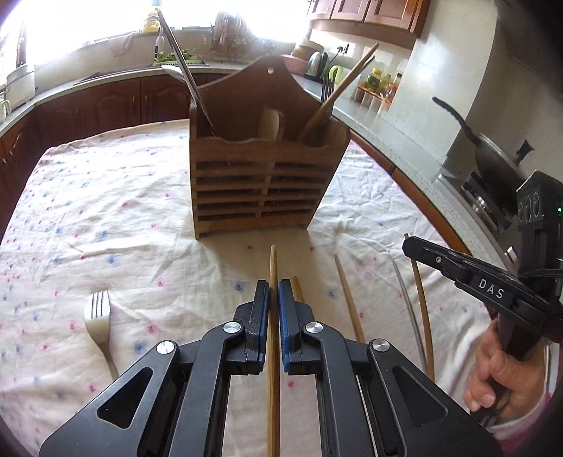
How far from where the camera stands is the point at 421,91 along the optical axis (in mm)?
566

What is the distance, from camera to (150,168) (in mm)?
288

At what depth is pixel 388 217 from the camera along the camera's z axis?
0.339 m

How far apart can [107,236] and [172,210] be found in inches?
3.48

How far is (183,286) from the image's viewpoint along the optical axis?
18.8 centimetres

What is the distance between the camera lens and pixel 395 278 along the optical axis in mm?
252

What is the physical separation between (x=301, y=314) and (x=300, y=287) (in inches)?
5.25

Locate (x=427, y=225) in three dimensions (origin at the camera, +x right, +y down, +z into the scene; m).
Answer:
(0.316, -0.011, 0.357)

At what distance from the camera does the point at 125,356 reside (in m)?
0.128

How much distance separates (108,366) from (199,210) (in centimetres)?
17.2

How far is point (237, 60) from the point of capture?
1141mm

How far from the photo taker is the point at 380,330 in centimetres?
19.7

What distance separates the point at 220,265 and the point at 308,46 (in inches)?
63.27

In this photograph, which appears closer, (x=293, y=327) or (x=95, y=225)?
(x=293, y=327)

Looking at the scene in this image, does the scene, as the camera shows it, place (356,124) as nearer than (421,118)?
Yes

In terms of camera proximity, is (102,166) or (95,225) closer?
(95,225)

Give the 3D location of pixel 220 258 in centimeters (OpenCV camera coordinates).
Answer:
(-5.2, 2.8, 21.9)
